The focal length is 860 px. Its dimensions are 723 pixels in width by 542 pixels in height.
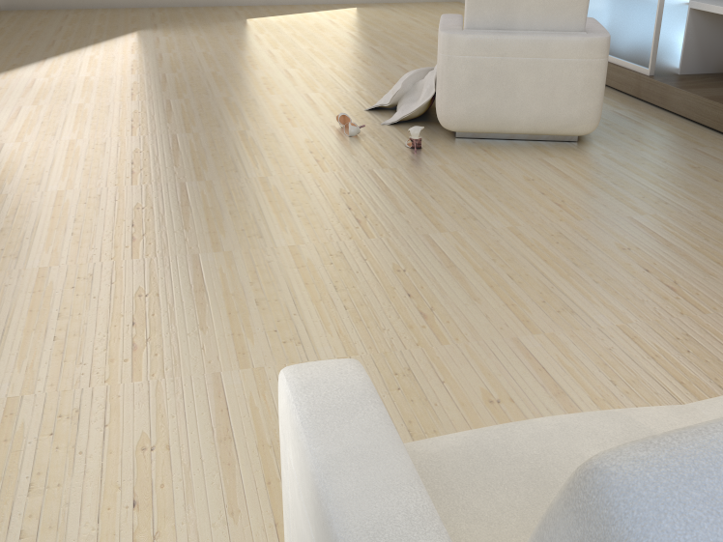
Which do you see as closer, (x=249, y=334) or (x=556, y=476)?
(x=556, y=476)

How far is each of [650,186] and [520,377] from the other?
195 cm

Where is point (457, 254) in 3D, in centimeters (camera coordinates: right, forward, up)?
(36, 322, 6)

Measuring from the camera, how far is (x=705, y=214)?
3628 mm

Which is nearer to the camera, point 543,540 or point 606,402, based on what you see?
point 543,540

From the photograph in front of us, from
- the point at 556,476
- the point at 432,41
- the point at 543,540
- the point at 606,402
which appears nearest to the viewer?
the point at 543,540

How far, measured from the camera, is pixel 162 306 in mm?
2807

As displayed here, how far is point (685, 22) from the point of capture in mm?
5509

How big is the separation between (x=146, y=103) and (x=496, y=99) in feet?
7.52

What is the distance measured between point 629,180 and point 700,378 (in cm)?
187

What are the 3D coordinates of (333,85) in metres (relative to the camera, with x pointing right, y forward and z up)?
(-0.19, 6.06, 1.30)

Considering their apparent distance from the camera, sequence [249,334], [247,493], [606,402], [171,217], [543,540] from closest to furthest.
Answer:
[543,540]
[247,493]
[606,402]
[249,334]
[171,217]

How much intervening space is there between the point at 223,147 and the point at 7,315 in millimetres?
2029

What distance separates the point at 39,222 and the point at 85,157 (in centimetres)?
94

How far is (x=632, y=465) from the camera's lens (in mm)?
652

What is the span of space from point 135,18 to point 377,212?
6.48m

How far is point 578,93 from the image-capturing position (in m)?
4.49

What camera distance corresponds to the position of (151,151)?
177 inches

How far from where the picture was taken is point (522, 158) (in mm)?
4398

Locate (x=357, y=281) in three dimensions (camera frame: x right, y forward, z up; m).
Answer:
(-0.01, 2.99, -0.04)

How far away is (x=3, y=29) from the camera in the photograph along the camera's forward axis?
8387mm

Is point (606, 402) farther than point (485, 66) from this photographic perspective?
No

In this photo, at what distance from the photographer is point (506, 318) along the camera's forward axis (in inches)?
107
